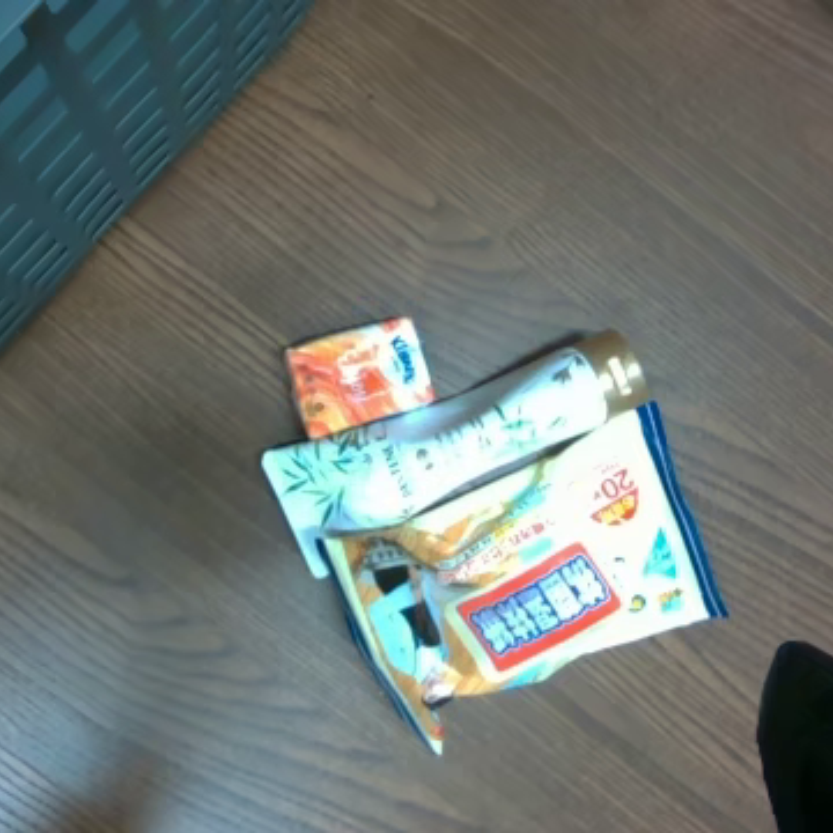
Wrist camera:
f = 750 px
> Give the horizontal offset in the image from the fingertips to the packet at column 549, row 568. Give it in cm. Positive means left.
-10.9
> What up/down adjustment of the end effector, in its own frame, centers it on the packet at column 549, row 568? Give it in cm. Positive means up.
-18.8
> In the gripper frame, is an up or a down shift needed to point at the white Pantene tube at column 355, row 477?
down
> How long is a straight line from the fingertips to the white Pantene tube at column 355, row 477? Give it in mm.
316
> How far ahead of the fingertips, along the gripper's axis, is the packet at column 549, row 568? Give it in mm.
271
